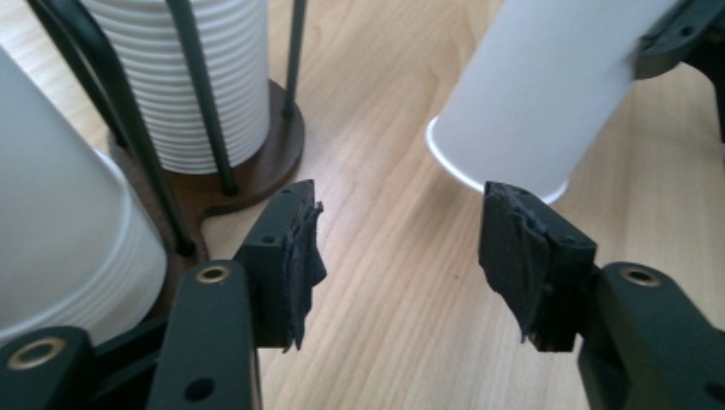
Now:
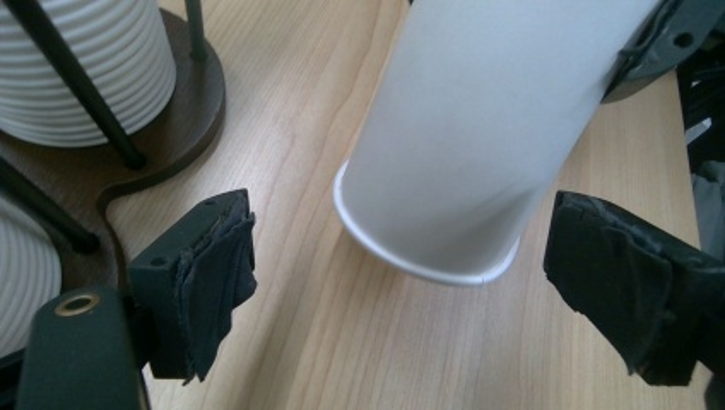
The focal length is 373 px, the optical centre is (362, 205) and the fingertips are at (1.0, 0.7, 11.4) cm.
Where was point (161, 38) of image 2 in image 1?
[264, 97]
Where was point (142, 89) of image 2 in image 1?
[246, 134]
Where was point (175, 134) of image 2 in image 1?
[262, 172]
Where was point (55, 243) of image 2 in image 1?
[165, 244]
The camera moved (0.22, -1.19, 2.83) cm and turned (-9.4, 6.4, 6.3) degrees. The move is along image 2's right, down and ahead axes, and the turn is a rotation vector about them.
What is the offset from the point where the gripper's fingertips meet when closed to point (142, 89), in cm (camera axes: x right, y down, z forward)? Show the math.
Same point in image 1: (246, 134)
Lens distortion: small
With the camera's turn undone = (246, 134) rotated by (9.4, -6.4, -6.3) degrees = (181, 80)
Parallax in x = 181 - 142 = 39 px
Pixels from centre = 181 - 362 = -181 px
Depth = (focal length × move right - pixels from centre × move ahead) / parallax = (373 × 0.22 - (-181) × 2.83) / 39 = (82.06 - (-512.23)) / 39 = 594.29 / 39 = 15.2 cm
Right of the camera ≈ -9.1 cm
Down from the camera ≈ -4.8 cm
From the fingertips = (right, down, depth) - fingertips = (-9.1, -4.8, 15.2) - (1.0, 0.7, 11.4) = (-10.1, -5.5, 3.8) cm
Would closing now pinch that exact spot? no
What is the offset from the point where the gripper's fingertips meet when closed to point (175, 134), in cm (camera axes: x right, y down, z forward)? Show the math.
Same point in image 1: (262, 172)
Lens distortion: small
With the camera's turn undone = (262, 172) rotated by (9.4, -6.4, -6.3) degrees = (206, 121)
Parallax in x = 206 - 175 = 31 px
Pixels from centre = 206 - 362 = -156 px
Depth = (focal length × move right - pixels from centre × move ahead) / parallax = (373 × 0.22 - (-156) × 2.83) / 31 = (82.06 - (-441.48)) / 31 = 523.54 / 31 = 16.9 cm
Right of the camera ≈ -8.6 cm
Down from the camera ≈ -3.3 cm
From the fingertips = (right, down, depth) - fingertips = (-8.6, -3.3, 16.9) - (1.0, 0.7, 11.4) = (-9.6, -4.0, 5.5) cm
Would closing now pinch that exact spot? no
